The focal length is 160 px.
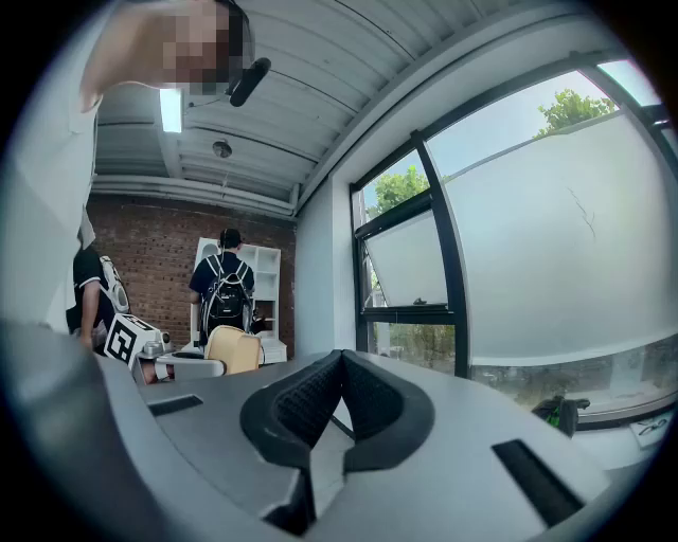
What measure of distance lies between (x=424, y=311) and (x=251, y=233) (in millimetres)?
2362

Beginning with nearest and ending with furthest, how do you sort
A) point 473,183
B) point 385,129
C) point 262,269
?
point 473,183 → point 385,129 → point 262,269

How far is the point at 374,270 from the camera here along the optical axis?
1.64 metres

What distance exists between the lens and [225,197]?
1746 mm

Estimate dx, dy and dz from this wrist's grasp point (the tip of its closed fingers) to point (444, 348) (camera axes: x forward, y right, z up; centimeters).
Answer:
(83.7, 72.3, -49.5)

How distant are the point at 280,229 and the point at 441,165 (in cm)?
226.2

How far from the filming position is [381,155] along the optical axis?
4.608ft

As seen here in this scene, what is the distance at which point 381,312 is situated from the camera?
1.29m

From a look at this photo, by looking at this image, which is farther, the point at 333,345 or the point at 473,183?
the point at 333,345

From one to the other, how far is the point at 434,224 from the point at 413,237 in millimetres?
209

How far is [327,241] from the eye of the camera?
160.7cm

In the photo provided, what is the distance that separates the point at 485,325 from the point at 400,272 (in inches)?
31.65

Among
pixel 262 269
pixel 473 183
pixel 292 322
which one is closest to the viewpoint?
pixel 473 183

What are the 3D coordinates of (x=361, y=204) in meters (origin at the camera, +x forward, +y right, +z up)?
(1.839, 0.238, 0.796)

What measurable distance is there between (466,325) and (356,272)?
1.06 metres

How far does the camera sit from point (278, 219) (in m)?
2.42

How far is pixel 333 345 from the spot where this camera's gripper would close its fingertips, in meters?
1.37

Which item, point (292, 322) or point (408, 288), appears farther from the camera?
point (292, 322)

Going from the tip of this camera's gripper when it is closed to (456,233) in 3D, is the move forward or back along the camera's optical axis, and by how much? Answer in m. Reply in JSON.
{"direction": "forward", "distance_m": 0.759}

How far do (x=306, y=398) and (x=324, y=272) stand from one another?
1535mm

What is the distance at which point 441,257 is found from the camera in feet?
3.54

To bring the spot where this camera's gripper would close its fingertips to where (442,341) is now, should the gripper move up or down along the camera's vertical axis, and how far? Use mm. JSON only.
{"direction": "down", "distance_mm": 447}

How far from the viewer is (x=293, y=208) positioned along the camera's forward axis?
216.9 centimetres

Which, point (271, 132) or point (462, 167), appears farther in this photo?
point (271, 132)

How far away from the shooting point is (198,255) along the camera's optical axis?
145.4 centimetres

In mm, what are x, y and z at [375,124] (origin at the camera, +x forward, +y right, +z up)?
(1133, 303, 1327)

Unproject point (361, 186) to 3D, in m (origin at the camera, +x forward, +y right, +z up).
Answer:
(1.794, 0.238, 1.014)
